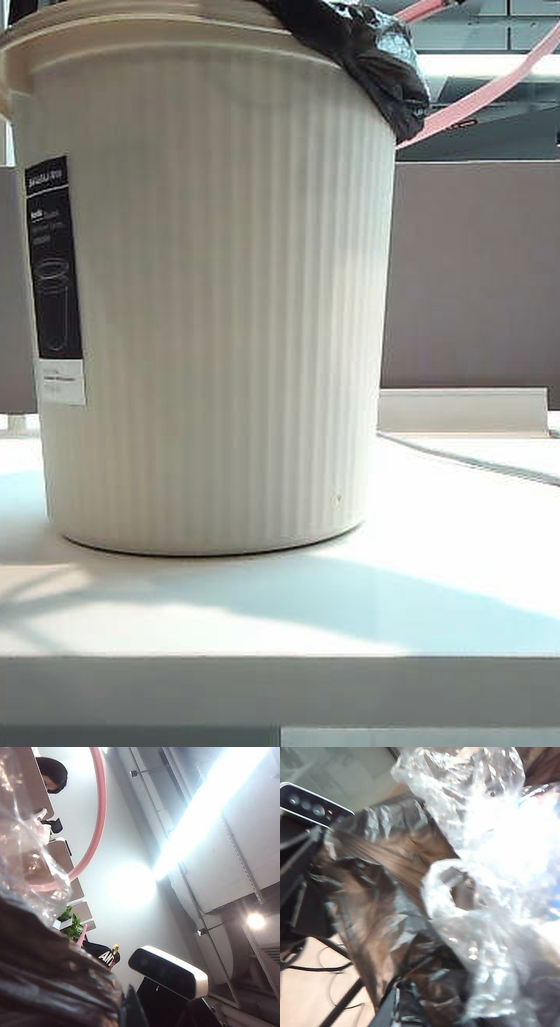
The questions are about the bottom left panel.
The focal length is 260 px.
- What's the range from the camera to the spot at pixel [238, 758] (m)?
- 2.3 m
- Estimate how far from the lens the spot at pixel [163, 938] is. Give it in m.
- 5.0 m
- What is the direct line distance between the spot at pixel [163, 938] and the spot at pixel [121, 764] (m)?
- 3.8 m
